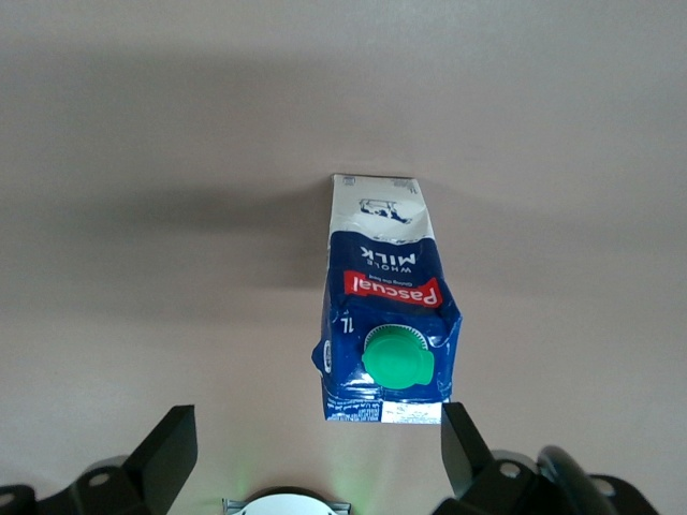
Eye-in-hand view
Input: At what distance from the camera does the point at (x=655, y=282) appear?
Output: That's 16.9 inches.
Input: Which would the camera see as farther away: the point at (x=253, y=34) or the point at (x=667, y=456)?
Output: The point at (x=667, y=456) is the more distant one.
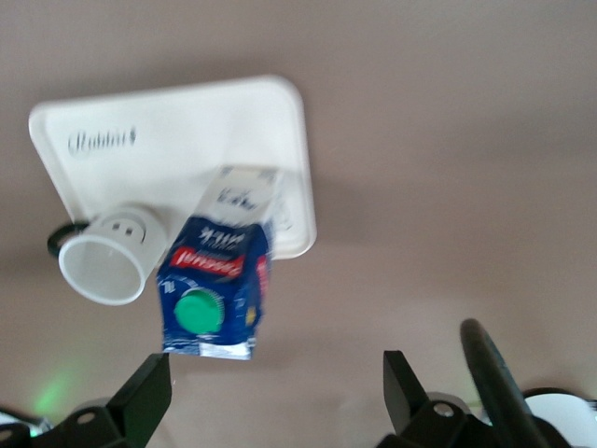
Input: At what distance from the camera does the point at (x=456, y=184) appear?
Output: That's 16.5 inches.
